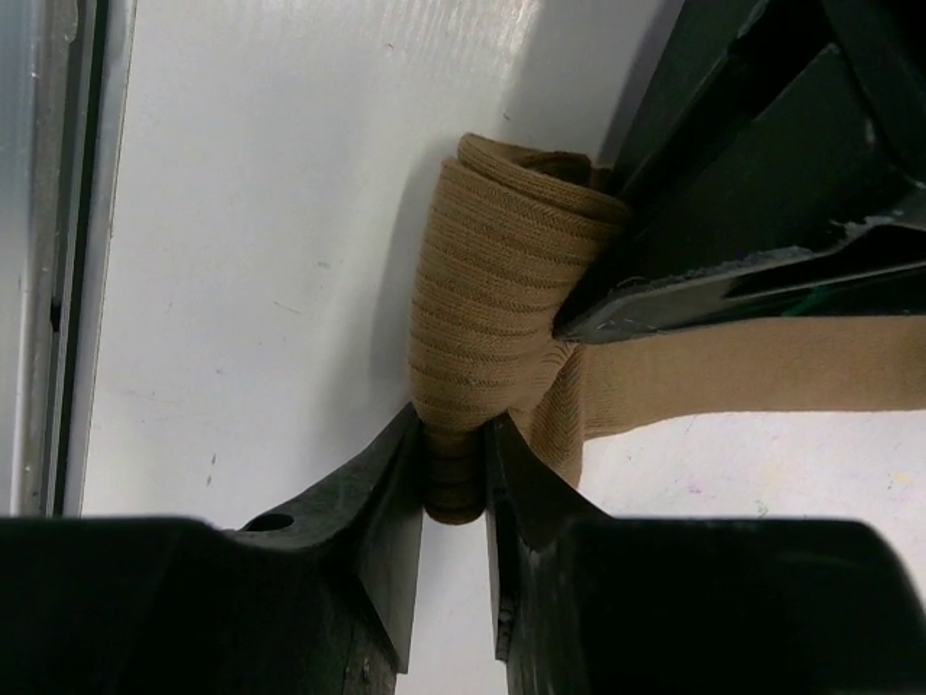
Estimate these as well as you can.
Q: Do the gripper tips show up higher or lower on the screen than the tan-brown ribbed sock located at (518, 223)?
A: Lower.
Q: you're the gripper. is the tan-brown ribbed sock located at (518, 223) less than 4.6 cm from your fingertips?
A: No.
